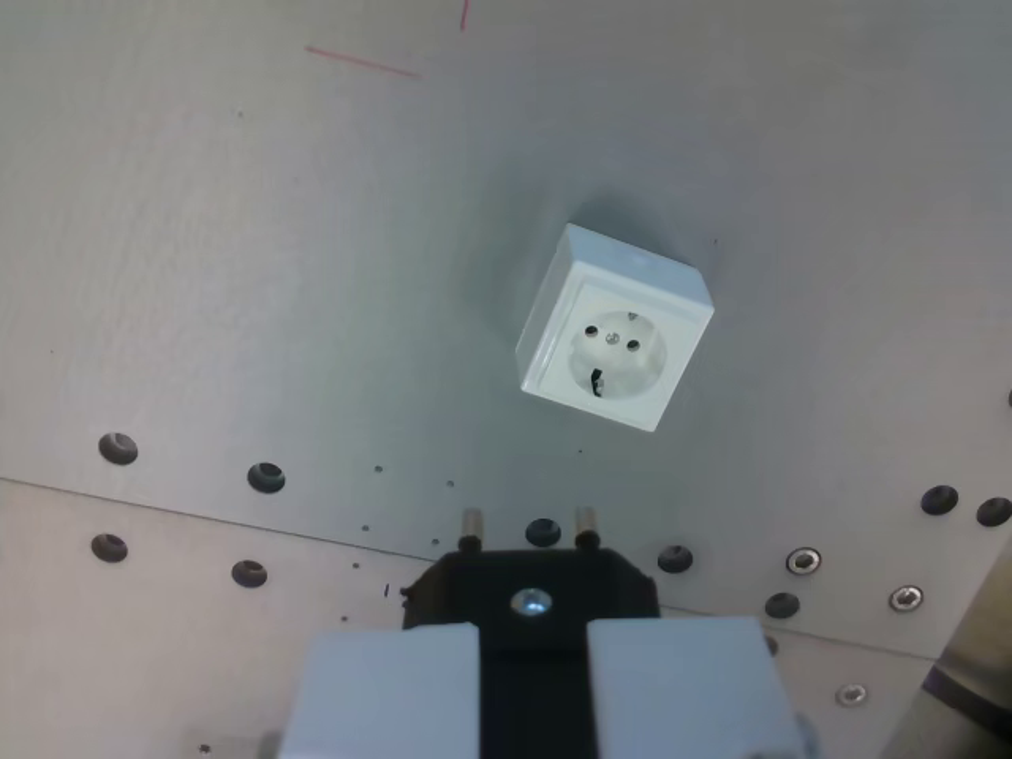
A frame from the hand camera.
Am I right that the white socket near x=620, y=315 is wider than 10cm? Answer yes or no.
no
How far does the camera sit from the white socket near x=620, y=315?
39.0cm.
